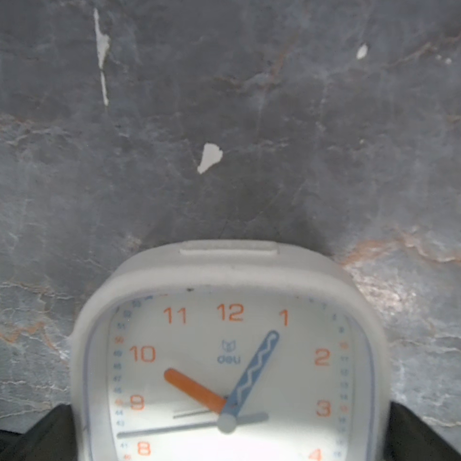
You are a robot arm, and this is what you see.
Input: To line the tool tip up with the white clock, do you move up or down in the image? Format: JSON
Output: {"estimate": "up"}
